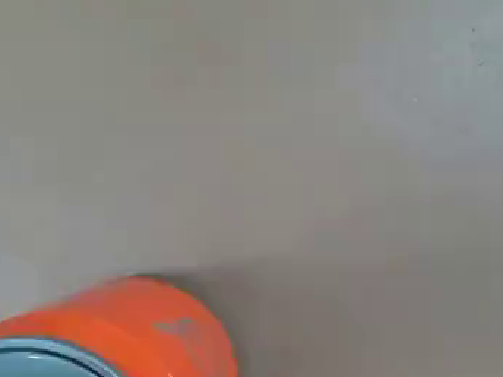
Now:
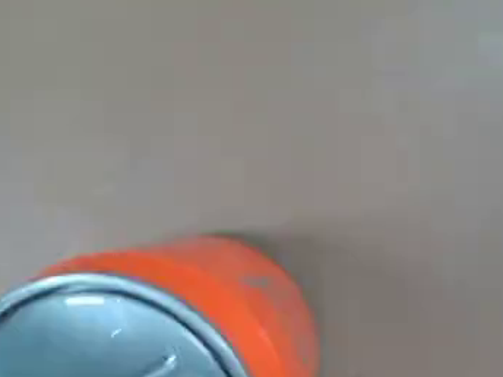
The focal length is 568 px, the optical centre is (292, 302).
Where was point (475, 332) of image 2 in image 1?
[374, 352]
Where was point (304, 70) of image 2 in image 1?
[218, 129]
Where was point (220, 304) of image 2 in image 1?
[131, 356]
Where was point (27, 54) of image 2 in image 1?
out of view
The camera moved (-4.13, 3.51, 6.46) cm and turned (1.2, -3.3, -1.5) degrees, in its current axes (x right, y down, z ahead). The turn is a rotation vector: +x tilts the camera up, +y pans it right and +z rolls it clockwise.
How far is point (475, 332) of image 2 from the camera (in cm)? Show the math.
Same point in image 1: (374, 352)
Lens distortion: small
Corrected for the turn = (374, 352) rotated by (-1.2, 3.3, 1.5) degrees = (406, 367)
Disparity in x = 406 - 475 = -69 px
Pixels from centre = 406 - 292 = 114 px
Depth = (focal length * move right - pixels from centre * move ahead) / disparity = (568 * (-4.13) - 114 * 6.46) / (-69) = (-2345.84 - 736.44) / (-69) = -3082.28 / (-69) = 44.7 cm
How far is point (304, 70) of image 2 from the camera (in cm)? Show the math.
Same point in image 1: (218, 129)
Lens distortion: small
Corrected for the turn = (218, 129) rotated by (-1.2, 3.3, 1.5) degrees = (256, 141)
Disparity in y = 141 - 70 = 71 px
Pixels from centre = 141 - 302 = -161 px
Depth = (focal length * move down - pixels from centre * move ahead) / disparity = (568 * 3.51 - (-161) * 6.46) / 71 = (1993.68 - (-1040.06)) / 71 = 3033.74 / 71 = 42.7 cm
